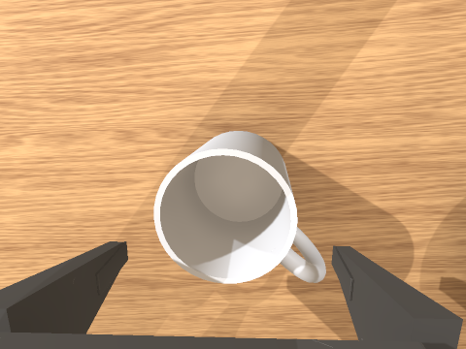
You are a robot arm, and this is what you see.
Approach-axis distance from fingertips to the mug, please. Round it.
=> about 8 cm
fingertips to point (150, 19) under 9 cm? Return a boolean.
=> false
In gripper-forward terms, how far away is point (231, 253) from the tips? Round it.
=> about 3 cm
